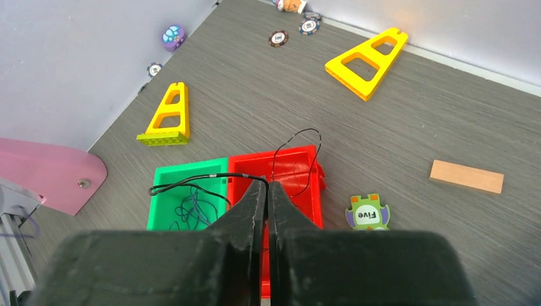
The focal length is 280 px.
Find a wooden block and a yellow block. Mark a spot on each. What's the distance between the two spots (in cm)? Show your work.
Wooden block: pixel (448, 172), depth ≈ 34.7 cm
Yellow block: pixel (365, 52), depth ≈ 45.1 cm
Offset in the image plane ≈ 20.3 cm
Depth offset = 45.1 - 34.7 = 10.4 cm
Straight-line distance = √(offset in the image plane² + depth offset²) = √(20.3² + 10.4²) = 22.8 cm
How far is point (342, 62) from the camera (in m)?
0.465
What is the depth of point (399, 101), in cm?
41.8
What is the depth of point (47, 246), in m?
0.531
